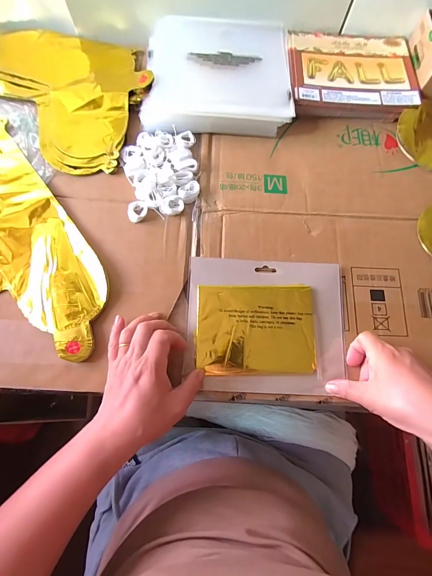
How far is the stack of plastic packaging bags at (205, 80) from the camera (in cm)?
46.9
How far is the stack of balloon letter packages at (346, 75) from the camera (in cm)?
49.0
